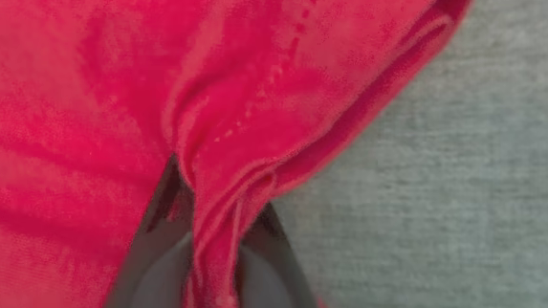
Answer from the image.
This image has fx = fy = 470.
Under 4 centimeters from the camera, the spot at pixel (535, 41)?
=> No
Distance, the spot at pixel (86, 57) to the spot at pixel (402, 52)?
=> 65 millimeters
